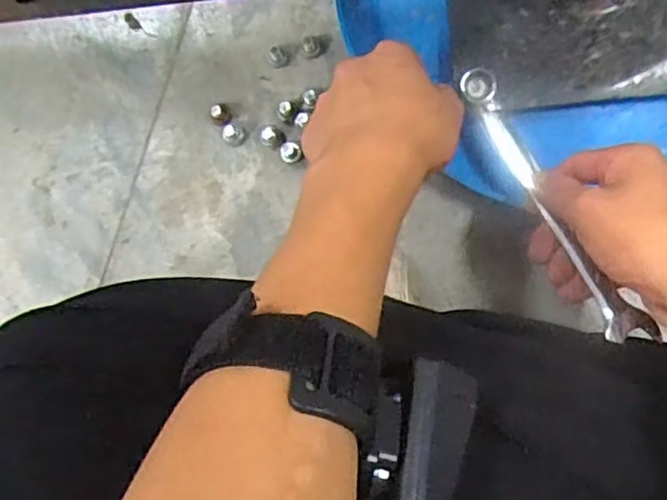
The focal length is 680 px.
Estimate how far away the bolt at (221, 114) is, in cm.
44.3
